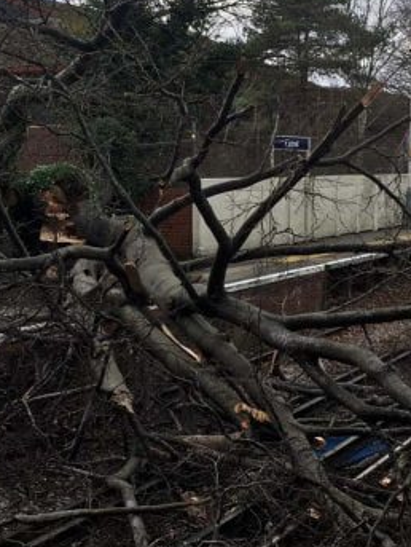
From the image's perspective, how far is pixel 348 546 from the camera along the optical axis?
6.55m

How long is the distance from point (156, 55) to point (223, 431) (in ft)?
47.0

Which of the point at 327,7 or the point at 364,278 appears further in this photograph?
the point at 327,7

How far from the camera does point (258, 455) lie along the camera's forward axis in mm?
7980

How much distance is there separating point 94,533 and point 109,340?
6.88ft

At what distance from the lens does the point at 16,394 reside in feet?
35.1

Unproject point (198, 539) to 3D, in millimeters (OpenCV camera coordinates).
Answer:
(-49, 1846, 7174)

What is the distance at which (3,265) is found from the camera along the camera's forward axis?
866cm

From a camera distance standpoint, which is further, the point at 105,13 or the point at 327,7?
the point at 327,7

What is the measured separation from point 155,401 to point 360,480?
102 inches

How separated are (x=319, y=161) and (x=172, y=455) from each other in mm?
2768

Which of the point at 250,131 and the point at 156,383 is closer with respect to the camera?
the point at 156,383

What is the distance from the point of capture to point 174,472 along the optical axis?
347 inches

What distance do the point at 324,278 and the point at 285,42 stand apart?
51.4 ft

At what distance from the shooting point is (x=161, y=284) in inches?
379

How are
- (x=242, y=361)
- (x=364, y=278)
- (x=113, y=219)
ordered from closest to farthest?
(x=242, y=361) < (x=113, y=219) < (x=364, y=278)

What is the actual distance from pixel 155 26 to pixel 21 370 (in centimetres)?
1298

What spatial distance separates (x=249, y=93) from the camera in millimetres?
26761

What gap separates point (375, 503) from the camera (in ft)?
25.0

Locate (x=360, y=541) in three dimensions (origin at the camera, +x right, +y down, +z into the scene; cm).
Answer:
(98, 170, 660)

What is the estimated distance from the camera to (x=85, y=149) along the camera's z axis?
12.9m

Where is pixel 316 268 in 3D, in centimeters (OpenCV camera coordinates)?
(203, -8, 1938)

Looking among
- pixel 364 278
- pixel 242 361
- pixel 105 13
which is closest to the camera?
pixel 242 361
